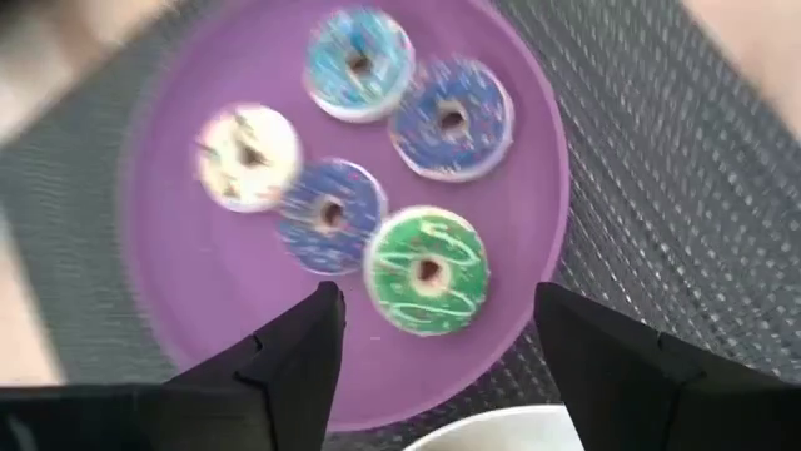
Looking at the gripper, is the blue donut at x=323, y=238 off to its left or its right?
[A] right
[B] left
[B] left
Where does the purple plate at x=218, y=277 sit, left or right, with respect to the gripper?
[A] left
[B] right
[A] left
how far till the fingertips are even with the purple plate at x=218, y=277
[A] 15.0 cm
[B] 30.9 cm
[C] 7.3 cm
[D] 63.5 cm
[C] 7.3 cm
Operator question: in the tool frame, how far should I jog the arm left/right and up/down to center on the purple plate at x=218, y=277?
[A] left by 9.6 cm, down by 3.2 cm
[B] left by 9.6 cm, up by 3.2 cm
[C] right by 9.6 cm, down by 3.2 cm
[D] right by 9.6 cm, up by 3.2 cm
[A] left by 9.6 cm, down by 3.2 cm
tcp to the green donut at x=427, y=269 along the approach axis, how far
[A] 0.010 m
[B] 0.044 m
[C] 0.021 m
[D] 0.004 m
[B] 0.044 m
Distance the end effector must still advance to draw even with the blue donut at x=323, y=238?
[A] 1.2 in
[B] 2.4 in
[B] 2.4 in
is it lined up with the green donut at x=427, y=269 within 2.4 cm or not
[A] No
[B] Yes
[B] Yes
